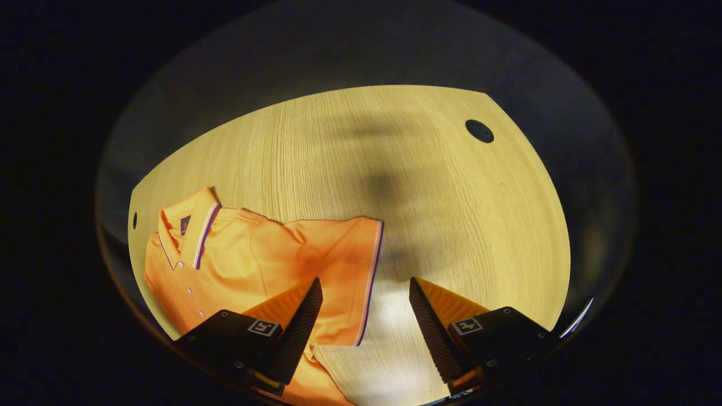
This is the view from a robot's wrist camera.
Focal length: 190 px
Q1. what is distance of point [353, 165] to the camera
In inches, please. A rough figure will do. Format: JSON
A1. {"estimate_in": 8}

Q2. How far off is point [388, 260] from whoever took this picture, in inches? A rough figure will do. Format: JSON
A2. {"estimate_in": 7}

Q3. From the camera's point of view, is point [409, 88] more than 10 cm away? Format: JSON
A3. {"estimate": true}

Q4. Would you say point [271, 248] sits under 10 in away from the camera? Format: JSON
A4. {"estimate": true}

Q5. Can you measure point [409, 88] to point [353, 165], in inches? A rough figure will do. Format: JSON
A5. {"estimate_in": 8}

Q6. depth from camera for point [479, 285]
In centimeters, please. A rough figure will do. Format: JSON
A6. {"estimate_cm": 16}

